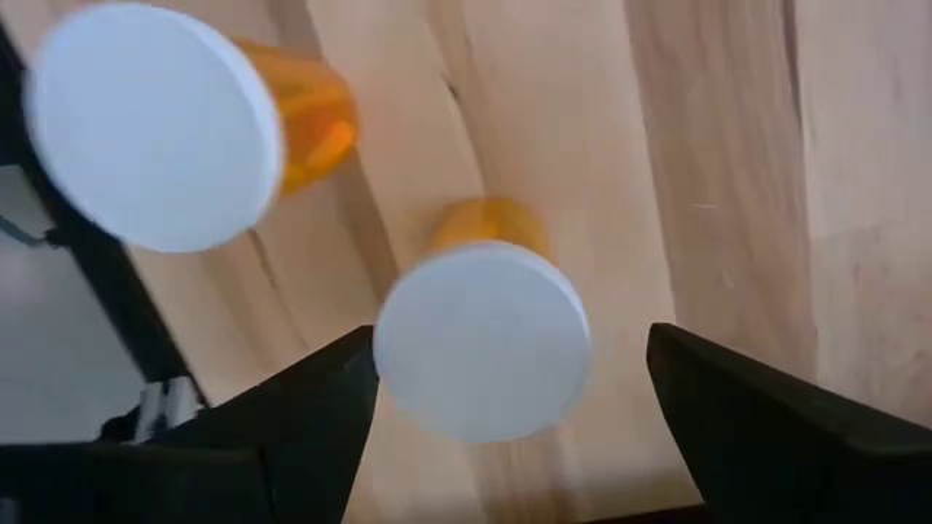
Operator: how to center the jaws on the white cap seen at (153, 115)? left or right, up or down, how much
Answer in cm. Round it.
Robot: left by 7cm, up by 5cm
